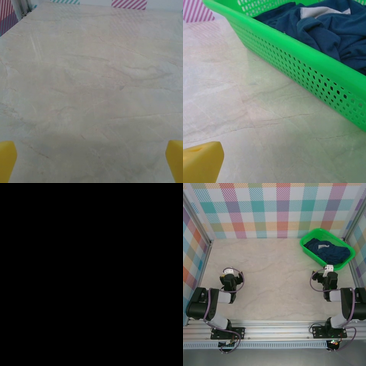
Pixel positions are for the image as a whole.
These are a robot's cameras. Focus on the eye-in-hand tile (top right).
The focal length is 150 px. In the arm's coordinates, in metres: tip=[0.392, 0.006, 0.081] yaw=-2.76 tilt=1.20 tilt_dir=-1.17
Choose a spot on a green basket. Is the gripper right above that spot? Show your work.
Green basket: pixel (289, 45)
Where the gripper would land: (301, 176)
Offset right in the picture ≈ -0.003 m
Offset up in the picture ≈ 0.075 m
Picture right, in the arm's axes = (cos(yaw), sin(yaw)) = (cos(-2.76), sin(-2.76)) = (-0.928, -0.372)
Picture up, in the arm's axes = (-sin(yaw), cos(yaw)) = (0.372, -0.928)
Move = offset right × picture right + offset up × picture up = -0.003 × (-0.928, -0.372) + 0.075 × (0.372, -0.928) = (0.031, -0.068) m
Goal = tip + move = (0.392, 0.006) + (0.031, -0.068) = (0.423, -0.062) m
Distance to move = √(0.031² + (-0.068)²) = 0.075 m
Lined up (within 0.02 m)? 0.075 ≥ 0.02, so no
